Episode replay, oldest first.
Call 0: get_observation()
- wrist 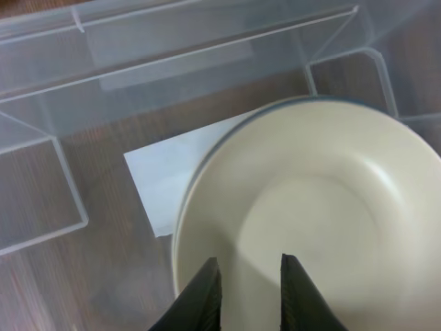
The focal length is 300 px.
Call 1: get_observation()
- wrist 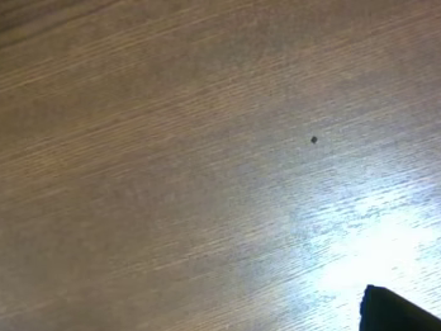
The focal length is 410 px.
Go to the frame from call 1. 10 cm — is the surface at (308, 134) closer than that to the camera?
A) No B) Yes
A)
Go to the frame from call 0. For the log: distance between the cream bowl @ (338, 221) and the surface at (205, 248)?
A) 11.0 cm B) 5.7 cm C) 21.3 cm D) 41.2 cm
A)
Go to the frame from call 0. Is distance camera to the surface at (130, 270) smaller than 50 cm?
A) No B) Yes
B)
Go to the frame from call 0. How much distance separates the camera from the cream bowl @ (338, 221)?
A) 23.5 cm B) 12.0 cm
A)
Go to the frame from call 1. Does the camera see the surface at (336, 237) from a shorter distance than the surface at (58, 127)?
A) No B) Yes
A)
